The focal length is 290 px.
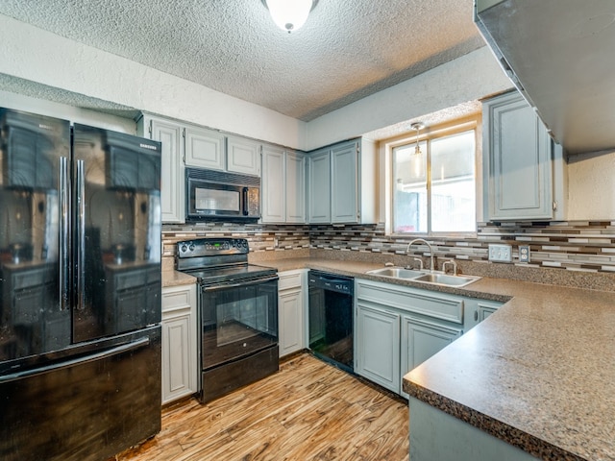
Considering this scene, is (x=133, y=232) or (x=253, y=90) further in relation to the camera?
(x=253, y=90)

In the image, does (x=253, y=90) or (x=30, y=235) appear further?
(x=253, y=90)

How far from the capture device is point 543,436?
0.53m

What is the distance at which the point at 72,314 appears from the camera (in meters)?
1.46

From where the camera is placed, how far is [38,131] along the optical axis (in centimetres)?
137

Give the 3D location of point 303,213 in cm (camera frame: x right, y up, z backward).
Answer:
(-5, 19, -327)

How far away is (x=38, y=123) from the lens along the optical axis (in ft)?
4.48

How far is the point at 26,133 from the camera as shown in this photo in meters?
1.33

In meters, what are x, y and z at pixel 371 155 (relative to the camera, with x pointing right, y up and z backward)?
(0.64, 0.76, -2.93)

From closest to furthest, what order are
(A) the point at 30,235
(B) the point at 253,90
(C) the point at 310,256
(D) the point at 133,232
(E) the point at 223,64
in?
1. (A) the point at 30,235
2. (D) the point at 133,232
3. (E) the point at 223,64
4. (B) the point at 253,90
5. (C) the point at 310,256

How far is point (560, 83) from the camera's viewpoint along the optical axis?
2.71 ft

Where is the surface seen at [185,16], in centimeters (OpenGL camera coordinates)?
(-70, 122, -167)

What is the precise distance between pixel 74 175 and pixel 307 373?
220 cm

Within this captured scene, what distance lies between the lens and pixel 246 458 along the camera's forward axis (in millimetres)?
1622

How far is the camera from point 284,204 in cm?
309

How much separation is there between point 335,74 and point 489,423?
2.37 metres

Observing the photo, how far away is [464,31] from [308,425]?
2668mm

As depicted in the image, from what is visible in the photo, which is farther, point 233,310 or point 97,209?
point 233,310

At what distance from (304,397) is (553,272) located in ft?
6.29

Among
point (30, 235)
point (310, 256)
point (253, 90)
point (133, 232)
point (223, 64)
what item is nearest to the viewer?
point (30, 235)

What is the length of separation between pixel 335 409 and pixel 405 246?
1.50 metres

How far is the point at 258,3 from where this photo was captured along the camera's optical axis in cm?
157

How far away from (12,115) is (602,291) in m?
3.17
